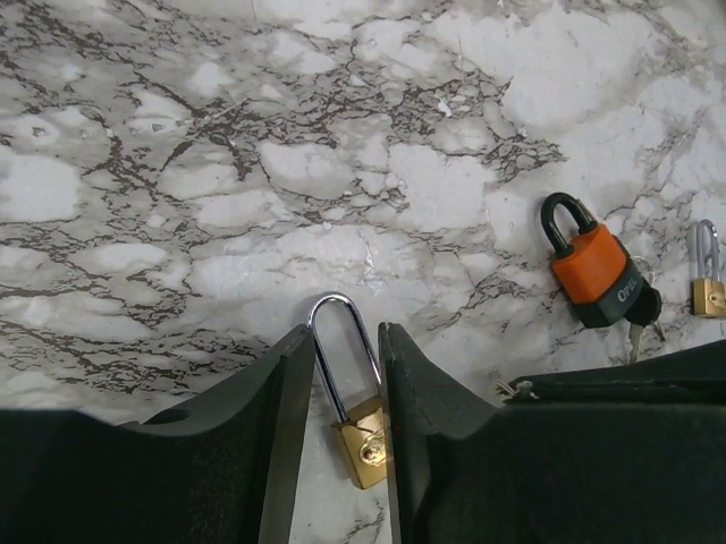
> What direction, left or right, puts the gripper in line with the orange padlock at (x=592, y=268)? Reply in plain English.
From what I can see, right.
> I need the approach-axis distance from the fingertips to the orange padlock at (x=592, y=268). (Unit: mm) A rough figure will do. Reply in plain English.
70 millimetres ahead.
